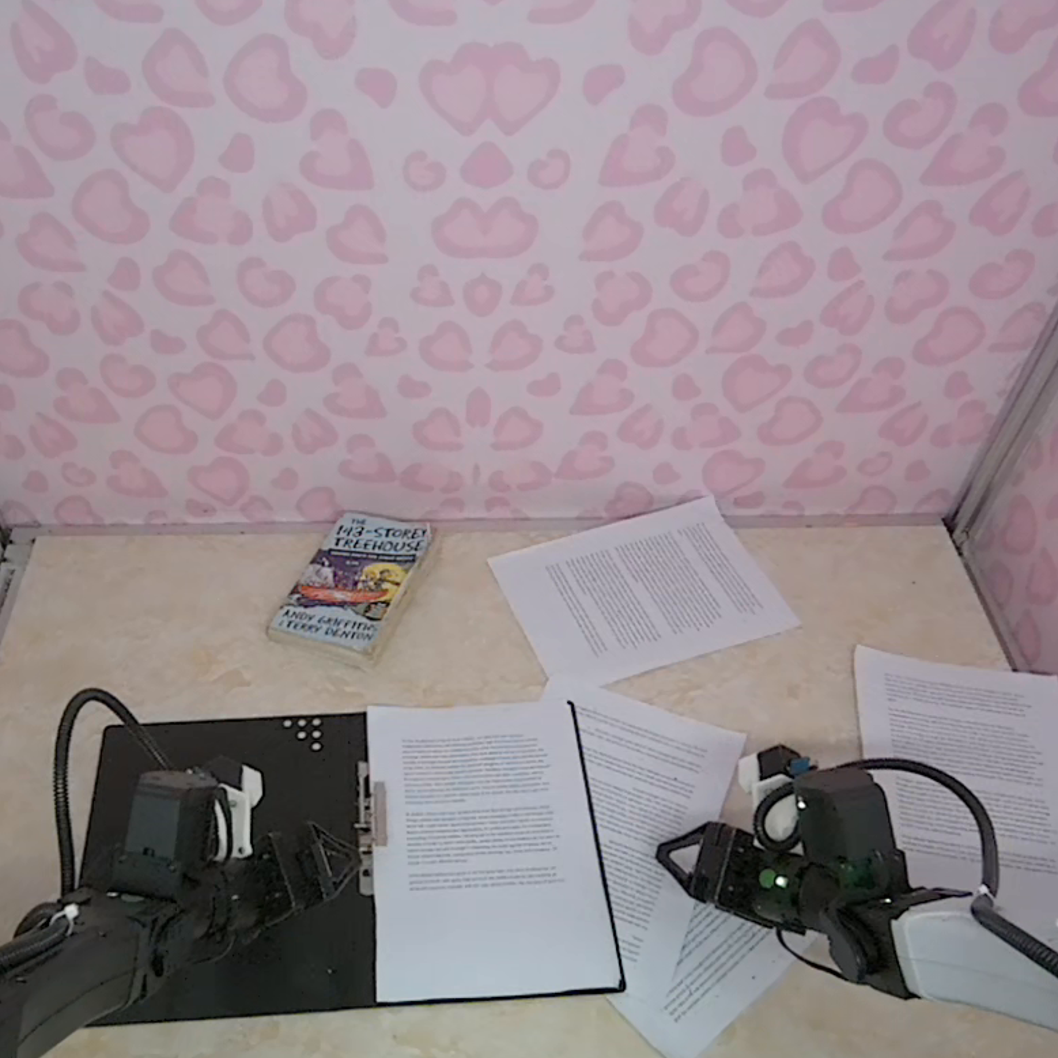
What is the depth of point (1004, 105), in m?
0.903
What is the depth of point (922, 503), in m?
1.262
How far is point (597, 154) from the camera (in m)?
0.938
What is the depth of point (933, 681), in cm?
109.0
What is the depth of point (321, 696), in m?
1.080
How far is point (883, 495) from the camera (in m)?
1.257
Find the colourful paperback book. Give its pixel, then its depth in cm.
(346, 594), 113.3 cm
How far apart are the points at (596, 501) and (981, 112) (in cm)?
54.4
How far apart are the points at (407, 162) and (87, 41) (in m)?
0.288
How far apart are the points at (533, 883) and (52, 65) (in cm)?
83.3
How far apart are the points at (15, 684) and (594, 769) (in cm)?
62.2
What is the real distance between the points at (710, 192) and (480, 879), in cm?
68.0
